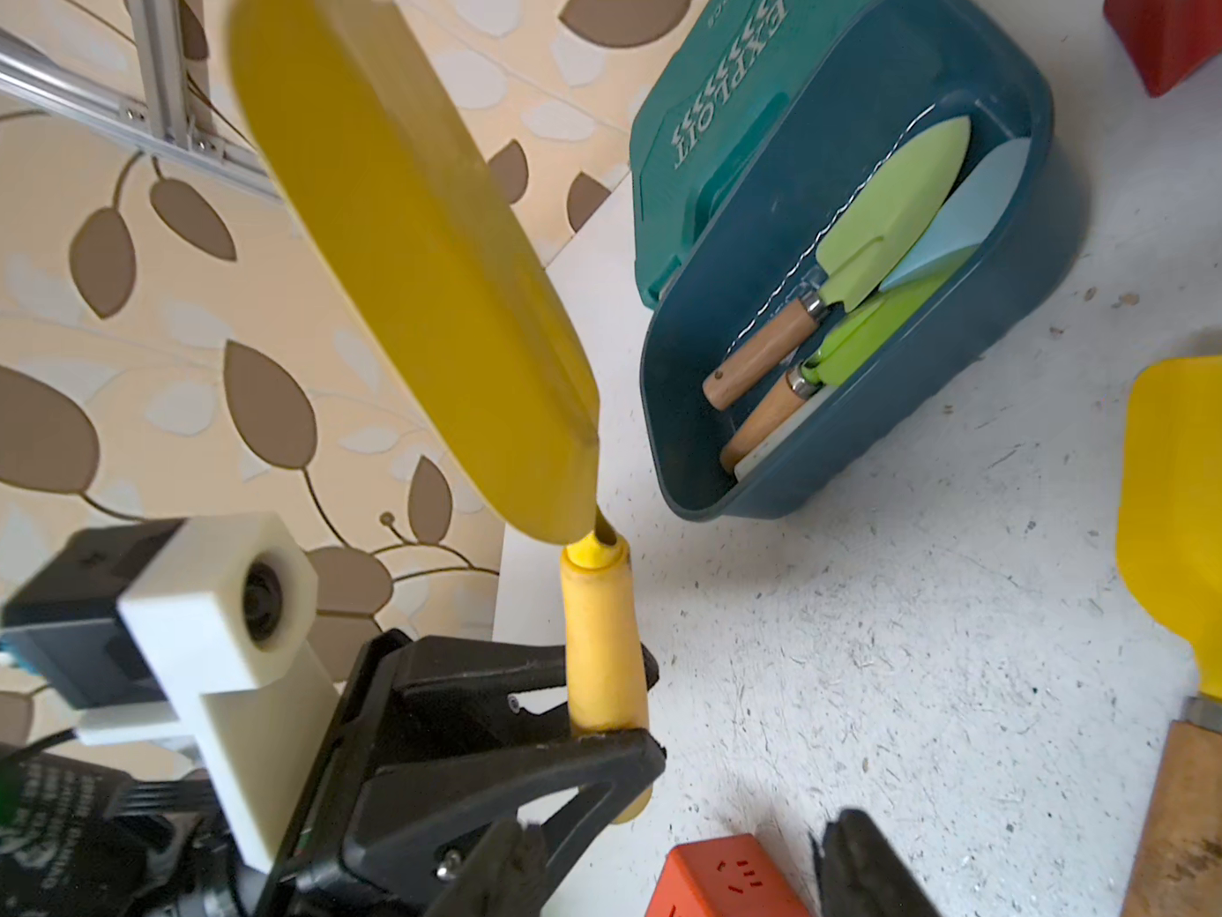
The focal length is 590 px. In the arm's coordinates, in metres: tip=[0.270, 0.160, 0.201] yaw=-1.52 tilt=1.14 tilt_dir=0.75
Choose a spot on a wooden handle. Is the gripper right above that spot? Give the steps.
Wooden handle: pixel (1209, 768)
Where the gripper would land: (1134, 787)
Gap right in the picture ≈ 0.026 m
Gap up in the picture ≈ 0.008 m
Picture right, in the arm's axes = (cos(yaw), sin(yaw)) = (cos(-1.52), sin(-1.52)) = (0.051, -0.999)
Picture up, in the arm's axes = (-sin(yaw), cos(yaw)) = (0.999, 0.051)
Move = gap right * picture right + gap up * picture up = 0.026 * (0.051, -0.999) + 0.008 * (0.999, 0.051) = (0.009, -0.026) m
Goal = tip + move = (0.270, 0.160) + (0.009, -0.026) = (0.279, 0.134) m
Distance to move = sqrt(0.009^2 + (-0.026)^2) = 0.028 m
Lined up (within 0.02 m)? 0.028 >= 0.02, so no
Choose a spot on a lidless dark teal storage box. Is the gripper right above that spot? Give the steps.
Lidless dark teal storage box: pixel (914, 63)
Where the gripper would land: (1134, 787)
Gap right in the picture ≈ -0.020 m
Gap up in the picture ≈ 0.305 m
Picture right, in the arm's axes = (cos(yaw), sin(yaw)) = (cos(-1.52), sin(-1.52)) = (0.051, -0.999)
Picture up, in the arm's axes = (-sin(yaw), cos(yaw)) = (0.999, 0.051)
Move = gap right * picture right + gap up * picture up = -0.020 * (0.051, -0.999) + 0.305 * (0.999, 0.051) = (0.304, 0.036) m
Goal = tip + move = (0.270, 0.160) + (0.304, 0.036) = (0.574, 0.196) m
Distance to move = sqrt(0.304^2 + 0.036^2) = 0.306 m
Lined up (within 0.02 m)? 0.306 >= 0.02, so no
